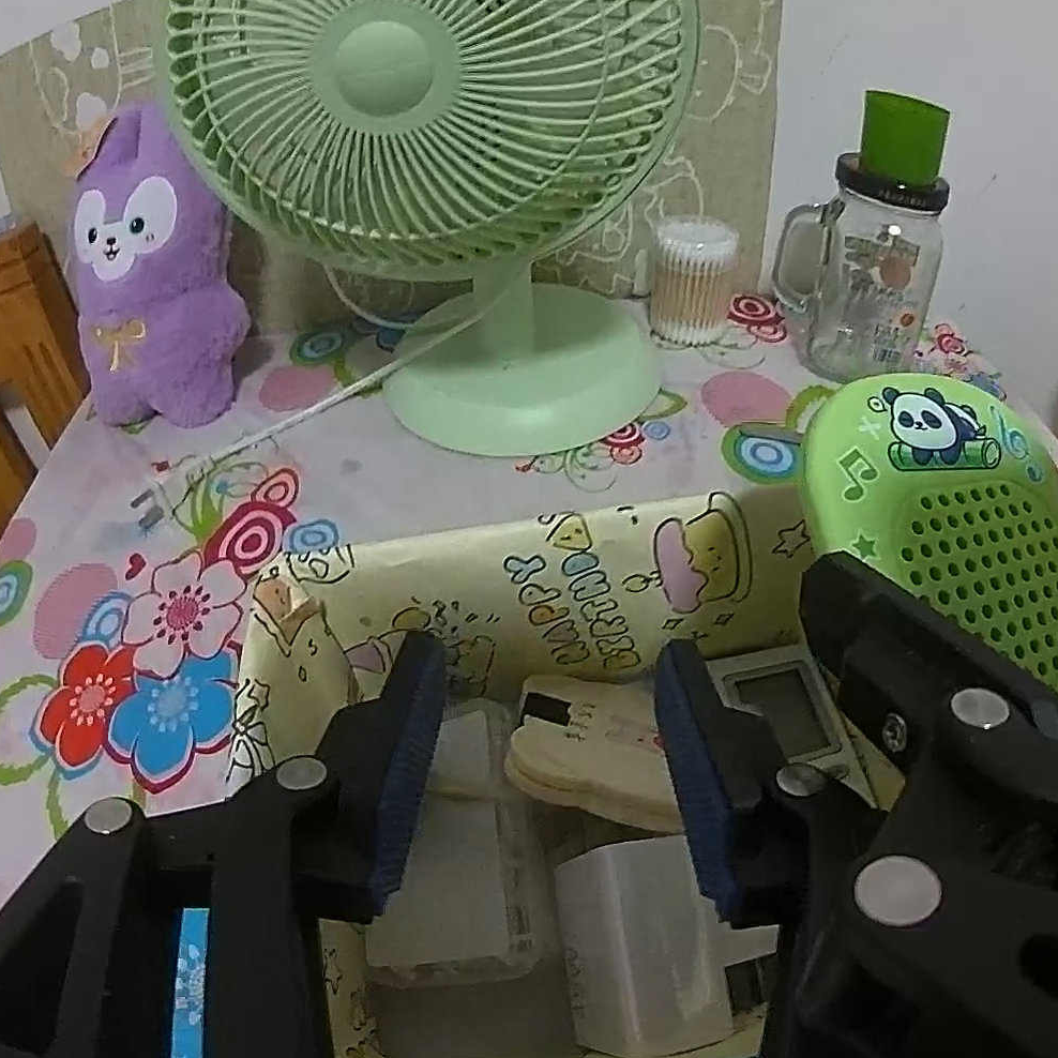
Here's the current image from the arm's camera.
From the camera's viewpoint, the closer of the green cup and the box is the box.
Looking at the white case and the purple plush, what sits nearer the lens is the white case.
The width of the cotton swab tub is 2.1 inches.
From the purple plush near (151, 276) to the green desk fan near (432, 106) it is 9.7 inches.
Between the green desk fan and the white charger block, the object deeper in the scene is the green desk fan.
